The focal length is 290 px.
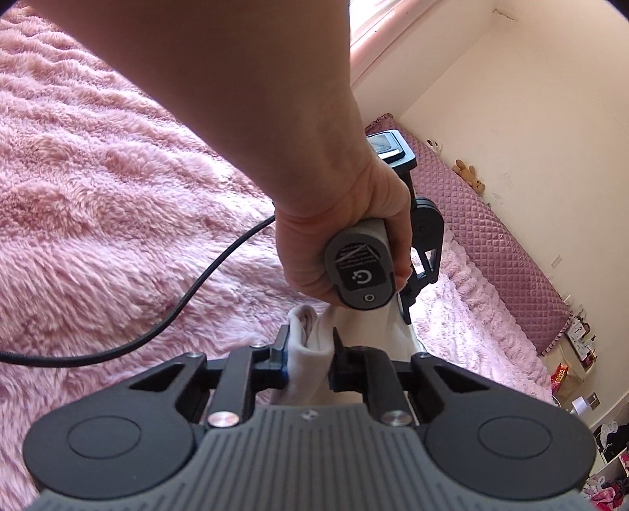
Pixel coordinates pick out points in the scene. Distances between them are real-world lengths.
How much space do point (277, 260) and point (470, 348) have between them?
59.3cm

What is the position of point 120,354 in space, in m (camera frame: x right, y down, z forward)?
(-0.080, 0.038, 0.101)

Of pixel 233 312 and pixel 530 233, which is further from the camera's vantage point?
pixel 530 233

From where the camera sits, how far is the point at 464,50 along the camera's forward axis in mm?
1722

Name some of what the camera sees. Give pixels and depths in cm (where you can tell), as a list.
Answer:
- white garment (305, 334)
- quilted mauve headboard (491, 236): 162.9 cm
- pink blanket (98, 177): 15.6 cm
- black cable (197, 287)

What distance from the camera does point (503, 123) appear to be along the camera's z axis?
170.9 cm

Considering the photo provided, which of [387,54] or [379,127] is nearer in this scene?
[387,54]

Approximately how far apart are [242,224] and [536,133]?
241.6 centimetres

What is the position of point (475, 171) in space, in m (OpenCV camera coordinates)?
(1.232, -0.690, 1.865)

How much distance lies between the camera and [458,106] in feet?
6.143

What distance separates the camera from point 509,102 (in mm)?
1651

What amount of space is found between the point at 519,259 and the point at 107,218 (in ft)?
6.681

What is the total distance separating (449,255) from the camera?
4.593 ft

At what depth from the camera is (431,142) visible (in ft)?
6.556

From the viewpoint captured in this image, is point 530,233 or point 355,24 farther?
point 530,233

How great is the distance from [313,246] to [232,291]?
80mm

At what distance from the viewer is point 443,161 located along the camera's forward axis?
196.8cm

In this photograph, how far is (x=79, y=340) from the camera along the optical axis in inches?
3.52
